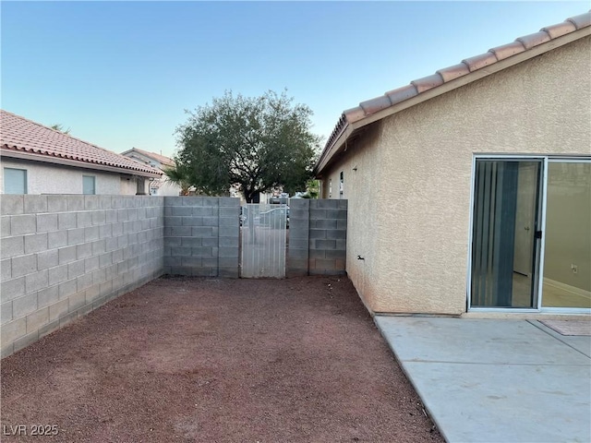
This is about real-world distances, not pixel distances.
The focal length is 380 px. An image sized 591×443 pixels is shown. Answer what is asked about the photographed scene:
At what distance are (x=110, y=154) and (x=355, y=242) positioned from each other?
47.4 feet

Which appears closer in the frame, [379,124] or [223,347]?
[223,347]

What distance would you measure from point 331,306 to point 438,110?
385 cm

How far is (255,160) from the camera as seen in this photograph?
19750 mm

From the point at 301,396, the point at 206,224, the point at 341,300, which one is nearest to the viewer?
the point at 301,396

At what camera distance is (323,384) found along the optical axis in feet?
13.2

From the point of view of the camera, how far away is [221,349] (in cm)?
497

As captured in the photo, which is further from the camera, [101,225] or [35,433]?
[101,225]

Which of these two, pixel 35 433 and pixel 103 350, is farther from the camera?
pixel 103 350

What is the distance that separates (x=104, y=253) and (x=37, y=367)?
2.88 m

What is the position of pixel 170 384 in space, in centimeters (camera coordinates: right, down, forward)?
(-128, 167, 395)

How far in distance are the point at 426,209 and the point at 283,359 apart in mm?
3157

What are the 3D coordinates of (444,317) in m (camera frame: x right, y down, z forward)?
(2.36, 1.51, 6.07)

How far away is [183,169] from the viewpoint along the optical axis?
67.0 ft

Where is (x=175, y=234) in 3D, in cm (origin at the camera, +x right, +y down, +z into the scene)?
(-301, 34, 967)

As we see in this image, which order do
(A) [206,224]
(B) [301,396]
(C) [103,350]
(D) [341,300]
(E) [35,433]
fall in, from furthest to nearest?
(A) [206,224] → (D) [341,300] → (C) [103,350] → (B) [301,396] → (E) [35,433]

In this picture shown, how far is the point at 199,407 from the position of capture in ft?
11.5

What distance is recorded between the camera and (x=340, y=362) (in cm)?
461

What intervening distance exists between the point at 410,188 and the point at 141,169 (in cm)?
1635

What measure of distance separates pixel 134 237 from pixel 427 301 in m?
5.88

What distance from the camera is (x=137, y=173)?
60.3 ft

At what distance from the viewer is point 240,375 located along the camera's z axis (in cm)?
421

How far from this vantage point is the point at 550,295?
6.31 m
